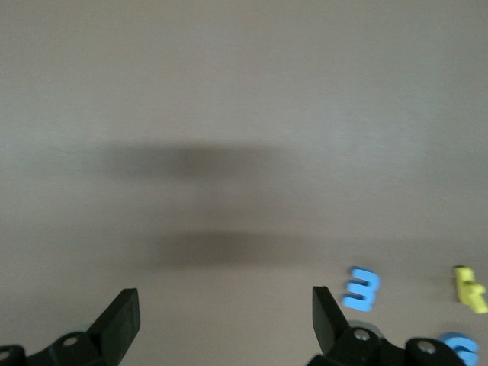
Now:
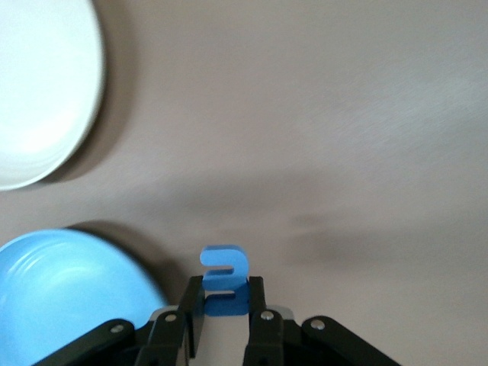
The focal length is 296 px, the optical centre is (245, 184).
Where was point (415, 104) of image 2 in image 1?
[96, 180]
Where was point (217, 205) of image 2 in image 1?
out of view
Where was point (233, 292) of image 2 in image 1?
moved
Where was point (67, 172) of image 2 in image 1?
out of view
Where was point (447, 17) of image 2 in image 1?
[124, 126]
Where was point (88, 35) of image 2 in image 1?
out of view
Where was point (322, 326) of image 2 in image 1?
on the gripper
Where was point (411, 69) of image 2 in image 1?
[97, 155]
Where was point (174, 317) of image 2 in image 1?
on the gripper
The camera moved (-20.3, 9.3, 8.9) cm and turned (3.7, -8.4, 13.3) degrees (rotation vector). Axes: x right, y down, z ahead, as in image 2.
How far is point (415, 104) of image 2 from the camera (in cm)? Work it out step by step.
In image 1: (96, 180)
Lens distortion: small
With the camera's turn undone = (96, 180) rotated by (-3.7, 8.4, -13.3) degrees = (151, 226)
Disparity in x = 151 - 415 = -264 px
Pixels from centre = 151 - 245 = -94 px
Depth = (focal length * move right - pixels from centre * move ahead) / disparity = (296 * (-20.3) - (-94) * 8.9) / (-264) = (-6008.8 - (-836.6)) / (-264) = -5172.2 / (-264) = 19.6 cm
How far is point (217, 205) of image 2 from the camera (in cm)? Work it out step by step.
In image 1: out of view, so can't triangulate
Estimated depth: about 22.4 cm
